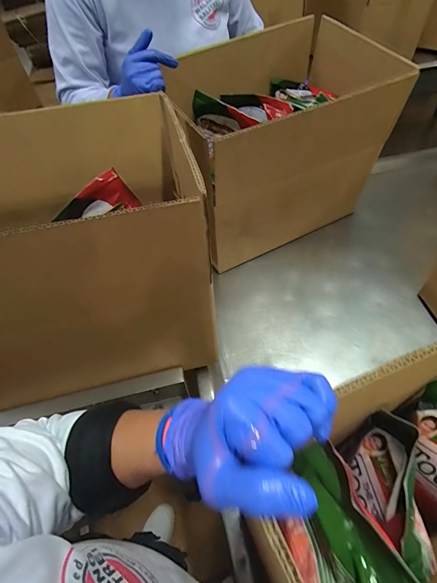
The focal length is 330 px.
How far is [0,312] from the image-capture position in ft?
1.22

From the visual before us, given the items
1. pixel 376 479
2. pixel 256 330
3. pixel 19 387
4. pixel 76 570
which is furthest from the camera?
pixel 256 330

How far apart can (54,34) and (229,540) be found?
1.01m

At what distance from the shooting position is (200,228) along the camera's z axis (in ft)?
1.15

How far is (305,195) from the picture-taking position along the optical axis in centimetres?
68.7

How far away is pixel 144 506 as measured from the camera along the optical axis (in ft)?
3.67

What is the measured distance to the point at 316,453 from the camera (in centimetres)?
27.9

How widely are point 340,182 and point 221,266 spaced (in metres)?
0.32

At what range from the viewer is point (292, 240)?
2.640 ft

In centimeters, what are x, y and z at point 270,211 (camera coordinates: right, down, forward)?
(10.8, -16.6, 67.6)

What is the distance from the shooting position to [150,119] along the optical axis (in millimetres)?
529

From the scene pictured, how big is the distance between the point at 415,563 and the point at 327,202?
646mm

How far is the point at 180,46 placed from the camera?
76.1cm

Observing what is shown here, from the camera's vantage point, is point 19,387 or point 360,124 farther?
point 360,124

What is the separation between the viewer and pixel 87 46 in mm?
710

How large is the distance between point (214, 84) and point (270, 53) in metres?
0.14

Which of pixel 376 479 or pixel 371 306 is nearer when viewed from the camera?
pixel 376 479

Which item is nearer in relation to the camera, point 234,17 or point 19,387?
point 19,387

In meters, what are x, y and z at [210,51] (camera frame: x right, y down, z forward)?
(-0.017, -0.497, 0.674)

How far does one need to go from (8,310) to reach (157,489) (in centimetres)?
101.1

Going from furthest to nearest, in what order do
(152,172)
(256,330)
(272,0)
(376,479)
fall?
(272,0)
(256,330)
(152,172)
(376,479)

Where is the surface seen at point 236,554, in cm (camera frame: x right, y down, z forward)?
(2.4, 35.3, 43.8)

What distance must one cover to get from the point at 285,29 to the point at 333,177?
1.092 feet
